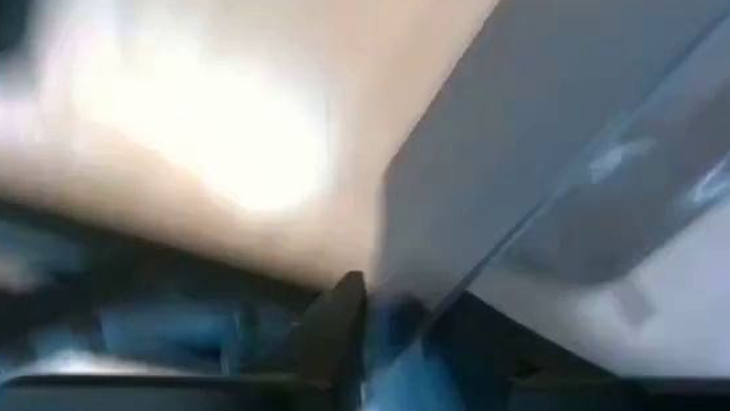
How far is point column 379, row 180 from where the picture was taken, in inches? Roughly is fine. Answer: 7 in.
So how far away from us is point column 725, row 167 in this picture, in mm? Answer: 163 mm.
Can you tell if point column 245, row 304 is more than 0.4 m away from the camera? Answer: No.
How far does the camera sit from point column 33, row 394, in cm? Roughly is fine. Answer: 3 cm.
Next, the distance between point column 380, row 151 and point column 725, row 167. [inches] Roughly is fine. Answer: 5 in.
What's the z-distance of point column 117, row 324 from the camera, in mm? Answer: 179 mm.
